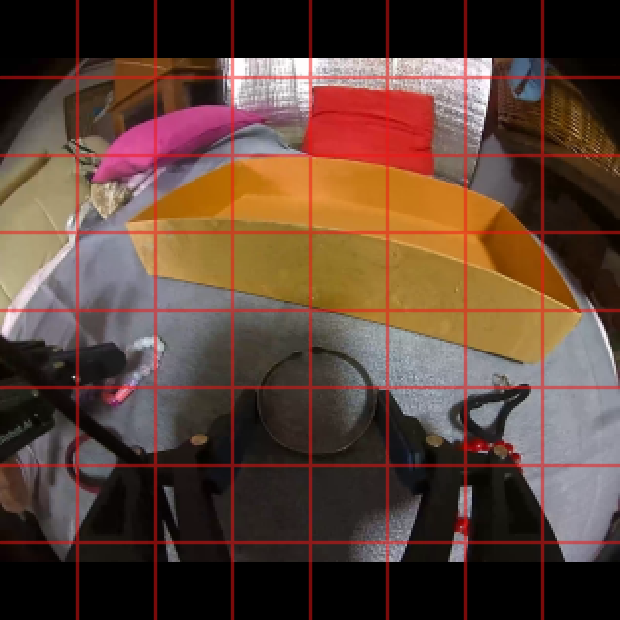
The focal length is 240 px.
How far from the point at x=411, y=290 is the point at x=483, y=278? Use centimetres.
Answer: 4.1 cm
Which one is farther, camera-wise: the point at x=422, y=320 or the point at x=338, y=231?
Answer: the point at x=422, y=320
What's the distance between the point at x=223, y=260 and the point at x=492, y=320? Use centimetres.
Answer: 17.8 cm
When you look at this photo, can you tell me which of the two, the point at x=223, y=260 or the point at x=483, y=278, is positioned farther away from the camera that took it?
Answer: the point at x=223, y=260
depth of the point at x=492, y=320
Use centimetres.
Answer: 11.4 cm
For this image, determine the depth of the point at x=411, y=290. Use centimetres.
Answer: 12.2 cm
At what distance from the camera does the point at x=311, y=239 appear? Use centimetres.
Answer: 11.7 cm
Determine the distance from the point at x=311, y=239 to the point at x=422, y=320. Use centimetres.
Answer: 8.2 cm
